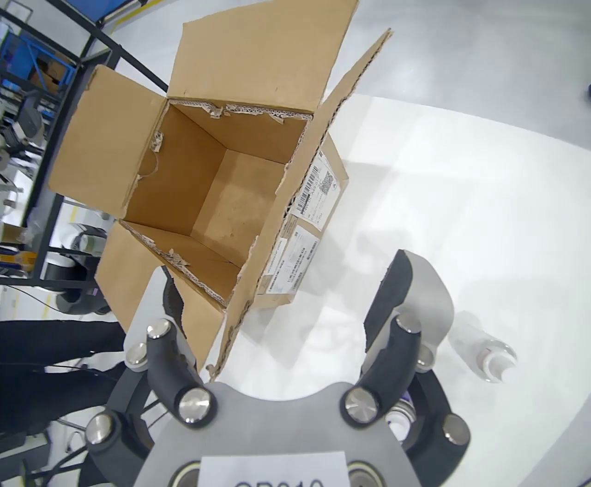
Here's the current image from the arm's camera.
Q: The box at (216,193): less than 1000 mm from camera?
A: Yes.
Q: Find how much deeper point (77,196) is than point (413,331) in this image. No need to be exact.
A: ~286 mm.
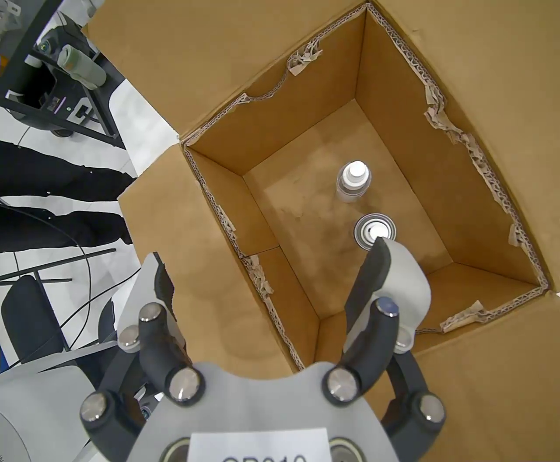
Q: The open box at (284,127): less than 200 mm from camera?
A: No.
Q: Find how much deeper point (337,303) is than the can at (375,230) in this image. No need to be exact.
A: ~110 mm.
